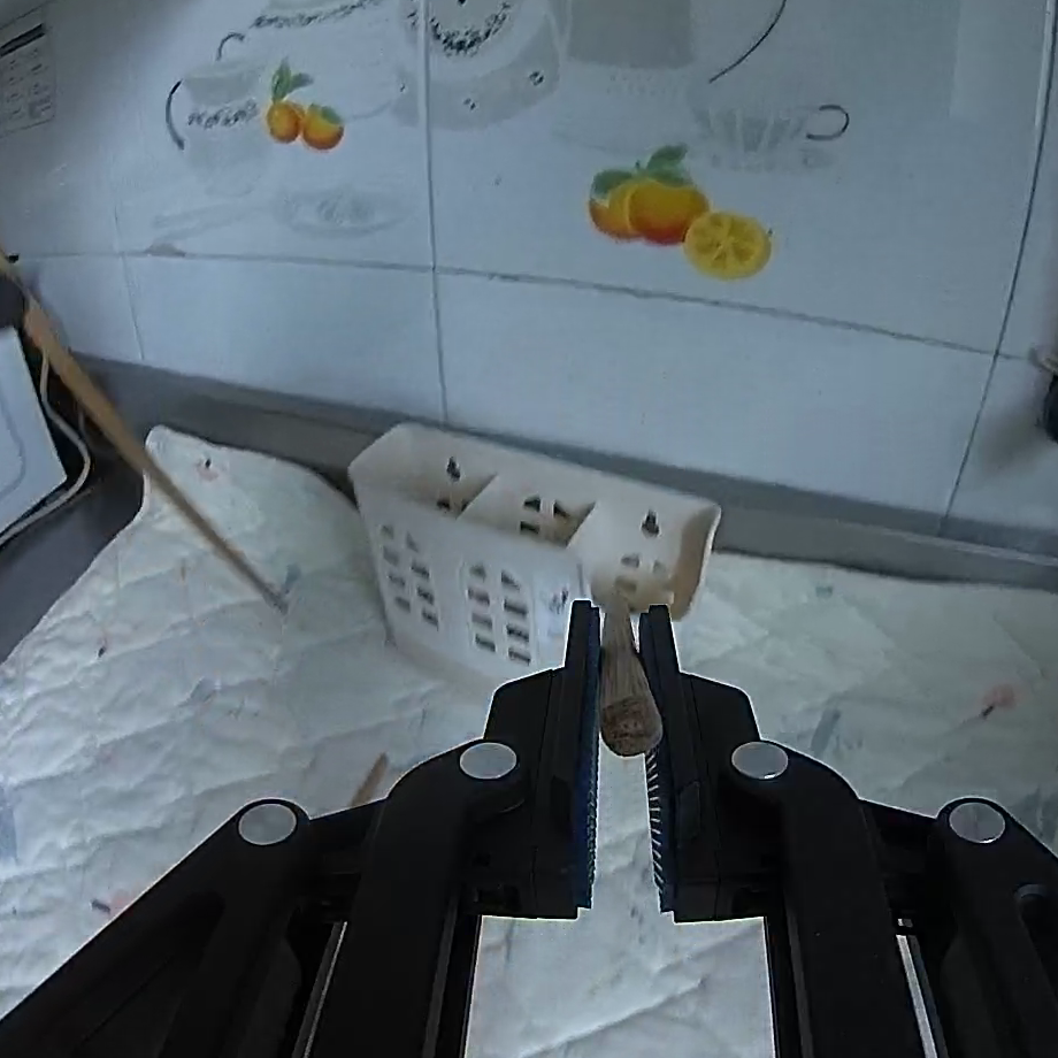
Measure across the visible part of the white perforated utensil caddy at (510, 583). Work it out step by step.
Actual size ~ 12.9 cm
Edges: (486, 672), (544, 458)
Size in the image = sqrt((544 - 486)**2 + (672 - 458)**2) = 222 px
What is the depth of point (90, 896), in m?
0.250
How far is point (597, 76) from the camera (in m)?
0.329
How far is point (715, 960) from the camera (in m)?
0.273
